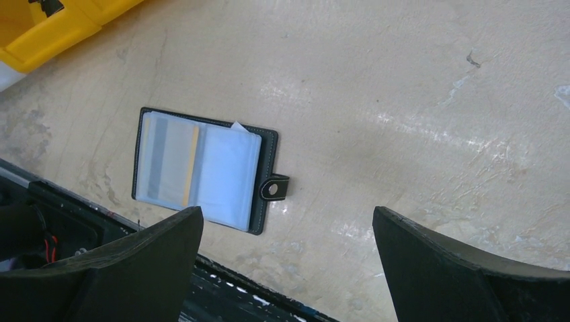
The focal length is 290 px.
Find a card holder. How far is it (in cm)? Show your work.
Position in the image: (216, 181)
Opposite edges: (203, 209), (219, 120)
Apparent span = √((219 - 203)² + (209 - 120)²) = 90 px
Real span ≈ 9.1 cm
Distance = focal length · real span / apparent span = 290 · 9.1 / 90 = 29.3 cm
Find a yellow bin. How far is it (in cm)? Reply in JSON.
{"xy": [46, 25], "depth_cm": 28.4}
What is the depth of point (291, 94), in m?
0.269
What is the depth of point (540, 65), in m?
0.214
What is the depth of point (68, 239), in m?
0.352
